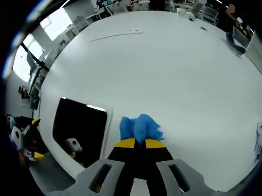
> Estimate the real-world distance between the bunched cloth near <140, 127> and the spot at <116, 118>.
7.4 centimeters
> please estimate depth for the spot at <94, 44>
31.5 centimeters
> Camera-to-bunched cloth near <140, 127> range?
11.3 centimeters
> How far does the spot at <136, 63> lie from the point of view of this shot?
21.6 centimeters
